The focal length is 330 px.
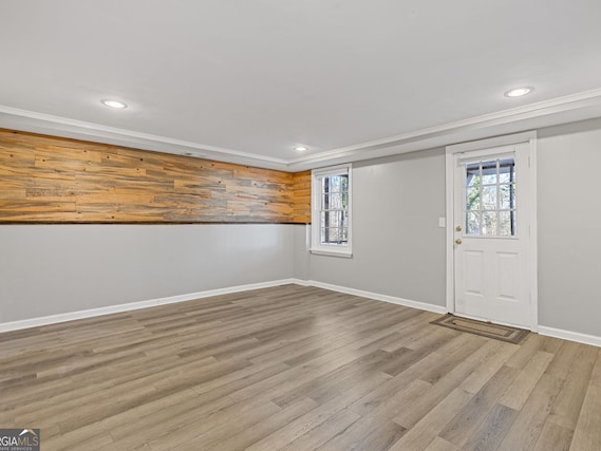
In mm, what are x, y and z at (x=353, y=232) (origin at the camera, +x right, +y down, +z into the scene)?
(905, 124, 5536)

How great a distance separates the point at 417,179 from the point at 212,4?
11.9 feet

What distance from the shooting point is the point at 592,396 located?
2.23 metres

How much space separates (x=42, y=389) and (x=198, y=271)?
2893mm

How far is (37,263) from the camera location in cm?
393

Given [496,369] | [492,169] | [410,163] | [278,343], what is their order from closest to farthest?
1. [496,369]
2. [278,343]
3. [492,169]
4. [410,163]

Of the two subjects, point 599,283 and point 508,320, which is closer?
point 599,283

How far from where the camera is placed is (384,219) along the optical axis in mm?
5058

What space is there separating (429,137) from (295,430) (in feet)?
11.4

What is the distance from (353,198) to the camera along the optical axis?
18.2 feet

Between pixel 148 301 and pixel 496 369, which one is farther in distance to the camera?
pixel 148 301

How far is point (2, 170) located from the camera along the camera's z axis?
3.73m

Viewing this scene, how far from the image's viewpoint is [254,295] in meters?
5.47

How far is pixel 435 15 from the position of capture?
1.83 metres

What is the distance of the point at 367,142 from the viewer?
4.58 metres

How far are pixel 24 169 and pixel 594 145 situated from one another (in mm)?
6141

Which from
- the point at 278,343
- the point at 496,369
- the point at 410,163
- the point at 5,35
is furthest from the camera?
the point at 410,163

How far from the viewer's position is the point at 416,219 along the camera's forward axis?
15.3 ft

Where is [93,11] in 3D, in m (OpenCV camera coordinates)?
(-1.15, -1.19, 1.85)

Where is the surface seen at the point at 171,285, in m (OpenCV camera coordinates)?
(-1.93, 0.90, 4.98)

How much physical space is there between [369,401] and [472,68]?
2.54 meters

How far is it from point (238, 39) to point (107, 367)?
108 inches
